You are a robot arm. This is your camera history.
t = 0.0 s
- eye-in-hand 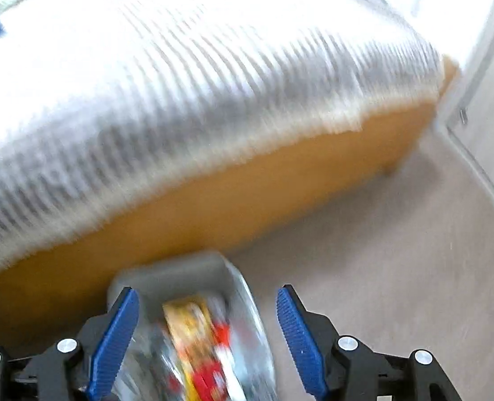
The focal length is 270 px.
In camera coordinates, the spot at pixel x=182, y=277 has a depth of 16.8 inches.
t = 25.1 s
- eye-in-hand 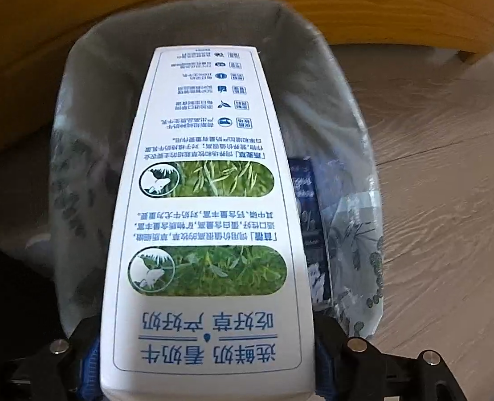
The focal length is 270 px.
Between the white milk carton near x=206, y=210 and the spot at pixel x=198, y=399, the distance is 2.7 inches.
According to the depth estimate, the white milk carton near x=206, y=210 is 4.1 inches from the camera.
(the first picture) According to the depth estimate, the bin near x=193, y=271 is 16.7 inches from the camera.
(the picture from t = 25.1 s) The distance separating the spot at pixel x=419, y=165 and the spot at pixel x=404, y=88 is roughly 5.9 inches.
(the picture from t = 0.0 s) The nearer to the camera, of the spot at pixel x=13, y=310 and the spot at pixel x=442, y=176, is the spot at pixel x=13, y=310.
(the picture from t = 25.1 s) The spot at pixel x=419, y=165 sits 15.5 inches from the camera.
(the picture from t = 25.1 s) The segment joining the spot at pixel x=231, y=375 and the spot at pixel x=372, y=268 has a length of 5.7 inches.
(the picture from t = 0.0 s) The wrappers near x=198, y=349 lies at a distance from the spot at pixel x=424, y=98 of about 25.5 inches.
